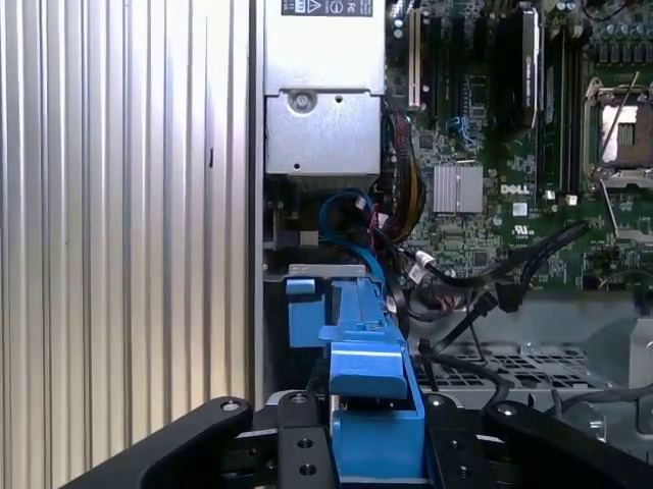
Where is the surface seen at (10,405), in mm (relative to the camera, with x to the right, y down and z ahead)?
(-309, 154, 390)

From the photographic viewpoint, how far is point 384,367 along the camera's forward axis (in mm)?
110

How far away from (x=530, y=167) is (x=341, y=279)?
0.769ft

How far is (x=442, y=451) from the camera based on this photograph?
0.297ft

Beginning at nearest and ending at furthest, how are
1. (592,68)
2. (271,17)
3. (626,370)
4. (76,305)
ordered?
(271,17) < (626,370) < (592,68) < (76,305)

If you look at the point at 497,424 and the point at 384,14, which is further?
the point at 384,14

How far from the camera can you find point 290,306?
0.231 meters

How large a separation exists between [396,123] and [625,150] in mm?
230

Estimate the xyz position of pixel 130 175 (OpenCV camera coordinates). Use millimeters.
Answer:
(-189, -70, 385)

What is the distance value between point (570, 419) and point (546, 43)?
0.300m

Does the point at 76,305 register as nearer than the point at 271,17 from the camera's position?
No

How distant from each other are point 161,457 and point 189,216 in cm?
32.6

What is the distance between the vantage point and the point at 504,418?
0.350 feet

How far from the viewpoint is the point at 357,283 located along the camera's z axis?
0.743 ft

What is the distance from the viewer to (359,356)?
11.5 centimetres

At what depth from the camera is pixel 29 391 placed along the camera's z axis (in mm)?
388

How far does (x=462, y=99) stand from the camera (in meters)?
0.359

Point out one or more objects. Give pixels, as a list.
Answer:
- blue cable (324, 218)
